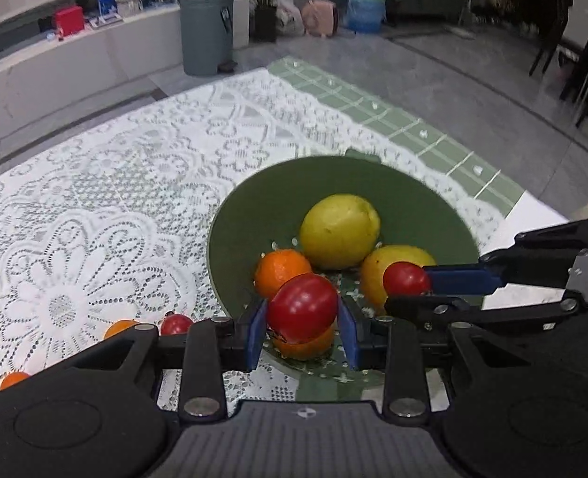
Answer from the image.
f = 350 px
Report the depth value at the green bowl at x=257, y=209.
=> ~28.0 cm.
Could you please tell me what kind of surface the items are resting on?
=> They are resting on a table covered with a white, lace-patterned cloth that has a green checked border.
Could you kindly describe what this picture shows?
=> A black gripper holds a shiny round red item over a green bowl containing yellow and orange fruits, with more small red and orange items nearby on a white patterned tablecloth.
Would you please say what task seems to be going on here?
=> A gripper seems to be moving a round red item into or out of a bowl of fruit.
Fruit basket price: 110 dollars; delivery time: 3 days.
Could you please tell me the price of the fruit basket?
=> 110 dollars
